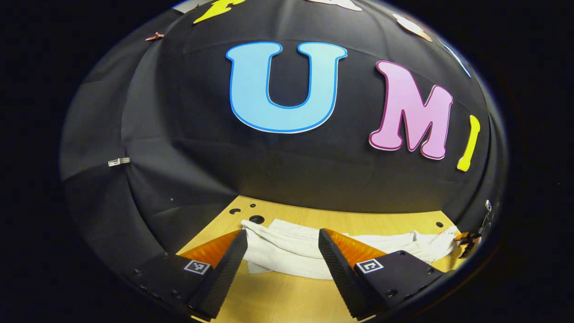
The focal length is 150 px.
> how far away is the white trousers seen at (287, 248) from the camera in this shot
Use cm.
34.5 cm
> how far away is pixel (336, 88) from the camera in this shot
Use cm.
33.1 cm
> how far away is pixel (265, 155) from the camera in this shot
Use cm.
45.7 cm
> how far away is pixel (182, 122) from the camera in this shot
Use cm.
44.0 cm
> how far away is pixel (388, 251) from the camera in this shot
Use cm.
29.9 cm
> how far away is pixel (318, 73) from the camera in this shot
Use cm.
32.0 cm
> Tell me the distance from the viewpoint to pixel (320, 101). Use cm.
35.1 cm
